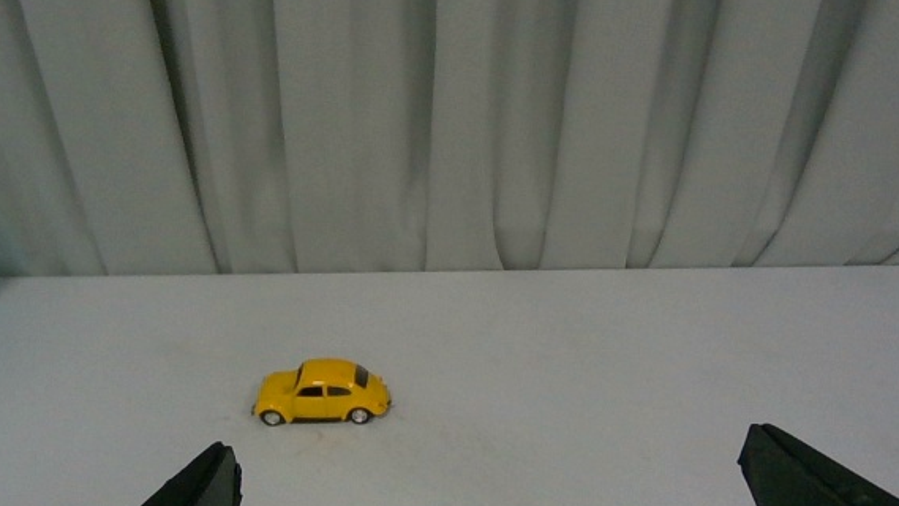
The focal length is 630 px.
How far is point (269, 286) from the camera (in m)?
0.699
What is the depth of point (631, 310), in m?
0.642
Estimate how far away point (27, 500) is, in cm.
43.5
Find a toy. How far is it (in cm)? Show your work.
Position in the image: (326, 389)
Endpoints: (259, 394), (387, 389)
Size in pixels = √((387 − 259)² + (394 − 389)²) = 128 px
Physical size ≈ 9.8 cm
Depth = focal length × physical size ÷ size in pixels = 630 × 9.8 ÷ 128 = 48.2 cm
